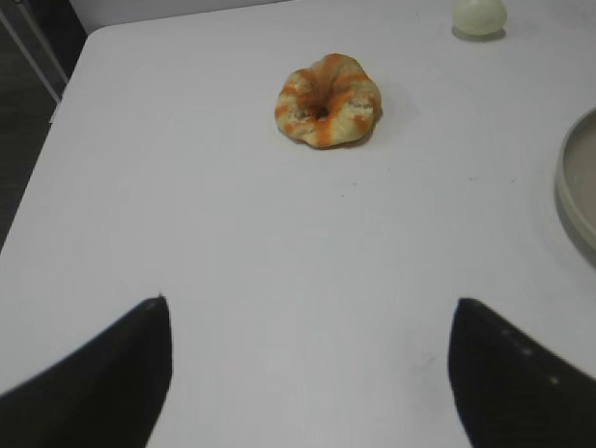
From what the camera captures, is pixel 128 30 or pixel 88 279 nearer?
pixel 88 279

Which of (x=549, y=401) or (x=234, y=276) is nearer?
(x=549, y=401)

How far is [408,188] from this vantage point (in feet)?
1.336

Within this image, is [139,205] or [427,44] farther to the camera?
[427,44]

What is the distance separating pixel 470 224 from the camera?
37.9 centimetres

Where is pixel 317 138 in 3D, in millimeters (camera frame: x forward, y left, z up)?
(432, -18, 78)

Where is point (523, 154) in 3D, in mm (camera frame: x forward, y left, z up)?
(422, -200, 62)

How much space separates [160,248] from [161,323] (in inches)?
11.16

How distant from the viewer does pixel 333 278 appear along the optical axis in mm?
358

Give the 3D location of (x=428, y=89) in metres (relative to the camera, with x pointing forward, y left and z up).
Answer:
(0.485, -0.134, 0.139)

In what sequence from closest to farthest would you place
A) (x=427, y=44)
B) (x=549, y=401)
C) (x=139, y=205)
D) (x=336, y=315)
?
(x=549, y=401)
(x=336, y=315)
(x=139, y=205)
(x=427, y=44)

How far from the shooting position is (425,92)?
482 mm

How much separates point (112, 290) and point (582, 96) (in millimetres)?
468

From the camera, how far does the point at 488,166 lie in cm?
41.6

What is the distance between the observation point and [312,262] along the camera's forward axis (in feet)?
1.207

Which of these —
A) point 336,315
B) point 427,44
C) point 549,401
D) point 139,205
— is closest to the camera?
point 549,401

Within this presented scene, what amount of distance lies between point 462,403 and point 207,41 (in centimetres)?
54.4

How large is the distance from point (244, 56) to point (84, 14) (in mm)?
232

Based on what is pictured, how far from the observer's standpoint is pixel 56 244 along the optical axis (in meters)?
0.395

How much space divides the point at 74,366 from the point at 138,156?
393 mm

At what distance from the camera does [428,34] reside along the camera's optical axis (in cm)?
54.4

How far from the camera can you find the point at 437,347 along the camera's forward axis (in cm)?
32.1

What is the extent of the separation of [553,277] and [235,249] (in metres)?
0.239
